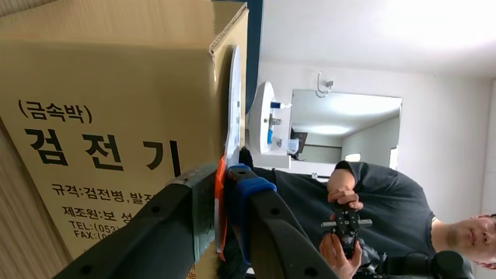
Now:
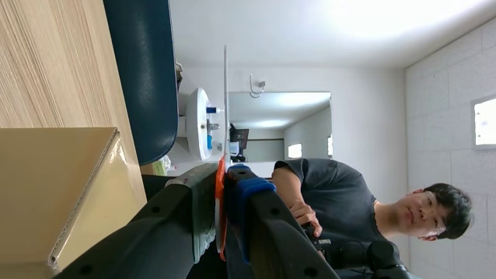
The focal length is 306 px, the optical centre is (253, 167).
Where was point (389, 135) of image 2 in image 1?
[463, 151]
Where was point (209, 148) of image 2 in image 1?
[269, 142]
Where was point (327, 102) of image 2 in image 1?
[396, 112]
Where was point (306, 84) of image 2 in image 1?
[377, 88]
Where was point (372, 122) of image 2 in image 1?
[445, 135]
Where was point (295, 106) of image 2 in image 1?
[359, 114]
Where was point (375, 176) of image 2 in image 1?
[442, 193]
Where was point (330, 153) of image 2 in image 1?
[392, 166]
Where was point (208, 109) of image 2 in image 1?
[272, 104]
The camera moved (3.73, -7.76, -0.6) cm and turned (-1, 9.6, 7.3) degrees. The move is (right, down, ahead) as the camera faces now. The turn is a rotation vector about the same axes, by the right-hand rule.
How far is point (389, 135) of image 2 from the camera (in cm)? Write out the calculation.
Same point in image 1: (463, 151)
Lens distortion: small
With the camera's turn undone = (463, 151) rotated by (1, -9.6, -7.3) degrees = (392, 126)
Disparity in y = 126 − 135 = -9 px, too small to triangulate
Depth by eye ≈ 267.1 cm
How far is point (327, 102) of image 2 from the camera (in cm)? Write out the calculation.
Same point in image 1: (396, 112)
Lens distortion: small
With the camera's turn undone = (396, 112) rotated by (1, -9.6, -7.3) degrees = (330, 96)
Disparity in y = 96 − 102 = -6 px, too small to triangulate
Depth by eye ≈ 274.1 cm
